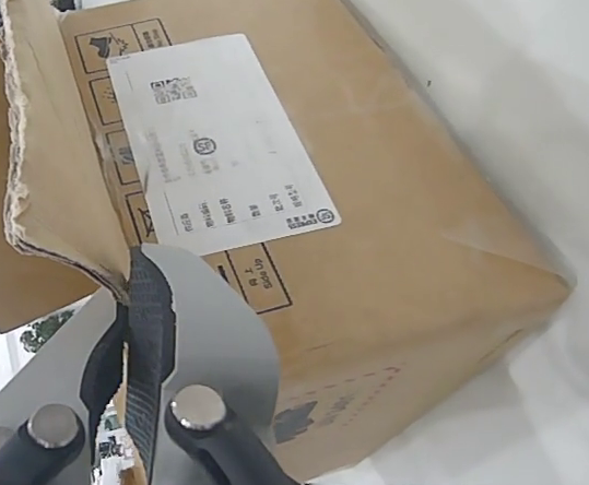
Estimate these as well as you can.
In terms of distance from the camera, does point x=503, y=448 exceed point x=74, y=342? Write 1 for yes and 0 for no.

1

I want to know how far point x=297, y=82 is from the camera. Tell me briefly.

Point x=297, y=82 sits 249 millimeters from the camera.

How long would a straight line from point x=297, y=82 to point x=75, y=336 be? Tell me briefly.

The real-world distance between point x=297, y=82 and point x=75, y=336 is approximately 179 millimeters.

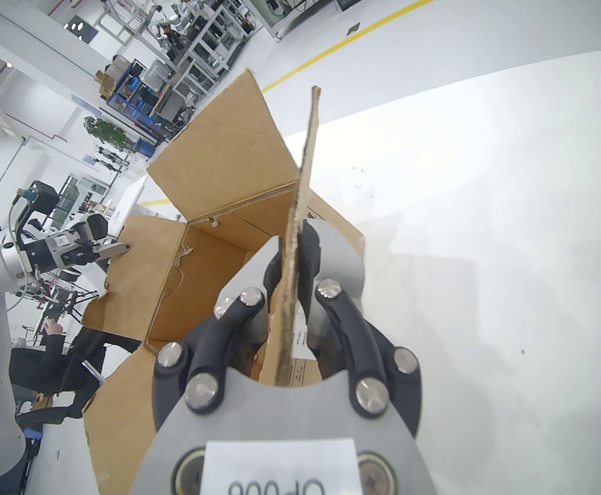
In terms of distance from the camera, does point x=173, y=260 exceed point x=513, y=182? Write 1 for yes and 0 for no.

1

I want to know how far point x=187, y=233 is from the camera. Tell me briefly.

Point x=187, y=233 sits 447 millimeters from the camera.

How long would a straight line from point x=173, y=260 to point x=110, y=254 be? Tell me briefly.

The real-world distance between point x=173, y=260 and point x=110, y=254 is approximately 109 millimeters.

